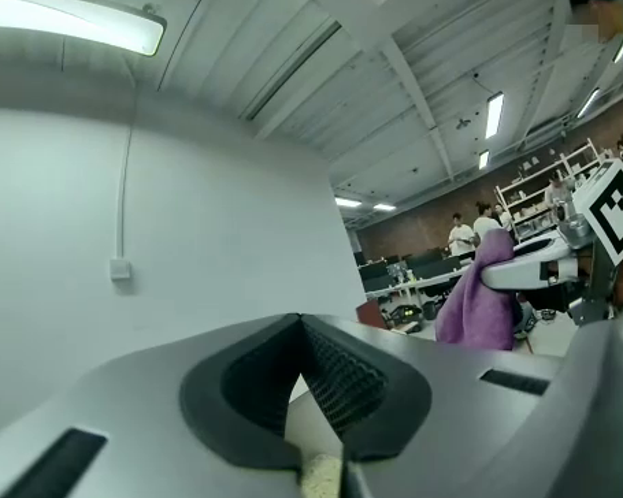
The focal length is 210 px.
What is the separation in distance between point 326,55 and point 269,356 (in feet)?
5.56

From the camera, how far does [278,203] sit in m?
1.54

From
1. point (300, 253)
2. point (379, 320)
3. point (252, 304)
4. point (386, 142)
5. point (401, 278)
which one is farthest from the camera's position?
point (401, 278)

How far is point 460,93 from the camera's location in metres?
1.69

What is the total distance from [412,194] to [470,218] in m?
1.59

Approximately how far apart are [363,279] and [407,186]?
2345mm

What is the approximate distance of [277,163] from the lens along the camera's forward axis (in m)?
1.65

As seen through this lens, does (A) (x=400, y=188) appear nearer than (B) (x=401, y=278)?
No

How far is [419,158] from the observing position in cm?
321.9

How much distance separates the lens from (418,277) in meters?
3.46

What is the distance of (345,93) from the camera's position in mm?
1521

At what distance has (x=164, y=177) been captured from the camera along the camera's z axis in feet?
3.04

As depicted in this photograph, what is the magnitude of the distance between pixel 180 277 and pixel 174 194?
1.444 ft

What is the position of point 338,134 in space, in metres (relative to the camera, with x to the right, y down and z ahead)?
(0.324, -1.296, 2.114)

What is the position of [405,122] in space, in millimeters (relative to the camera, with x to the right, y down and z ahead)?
(1187, -1517, 2113)

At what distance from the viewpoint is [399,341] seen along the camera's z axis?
84mm

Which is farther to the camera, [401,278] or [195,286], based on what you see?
[401,278]

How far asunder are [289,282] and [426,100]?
2.37 m

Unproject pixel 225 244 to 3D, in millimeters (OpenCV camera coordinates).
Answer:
(-489, -18, 1125)

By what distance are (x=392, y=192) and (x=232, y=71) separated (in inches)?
166.55

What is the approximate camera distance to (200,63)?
2.920 feet

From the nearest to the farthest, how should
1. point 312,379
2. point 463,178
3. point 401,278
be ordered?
point 312,379 → point 401,278 → point 463,178

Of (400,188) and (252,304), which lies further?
(400,188)
